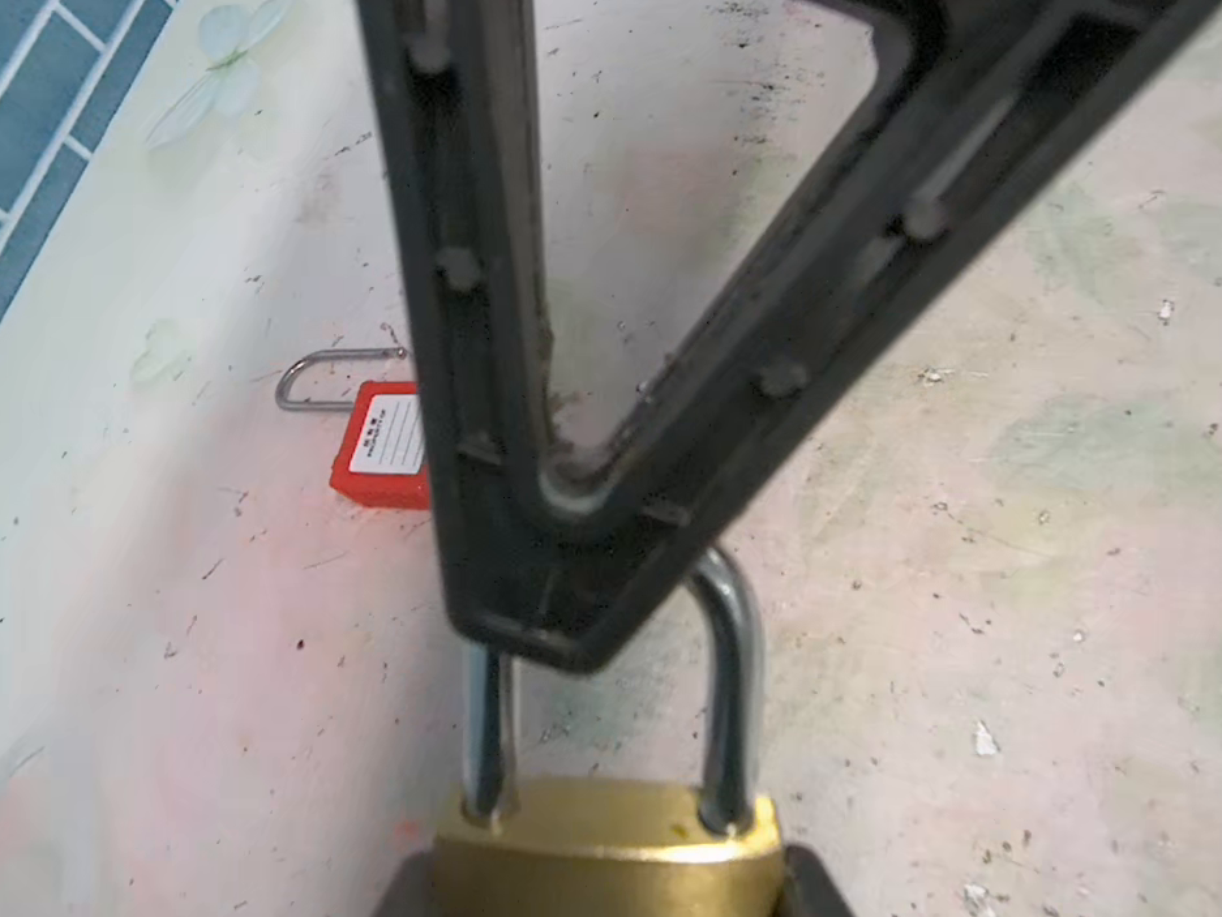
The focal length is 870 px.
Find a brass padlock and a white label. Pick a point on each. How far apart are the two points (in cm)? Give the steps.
Brass padlock: at (604, 886), depth ≈ 8.6 cm
White label: at (387, 441), depth ≈ 30.0 cm
Gap in the image plane ≈ 7.8 cm
Depth gap = 30.0 − 8.6 = 21.4 cm
Total distance = √(gap in the image plane² + depth gap²) = √(7.8² + 21.4²) = 22.8 cm
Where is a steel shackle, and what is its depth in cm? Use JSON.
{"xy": [727, 800], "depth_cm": 8.9}
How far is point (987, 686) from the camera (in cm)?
20.9
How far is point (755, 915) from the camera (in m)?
0.09
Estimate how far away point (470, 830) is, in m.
0.09
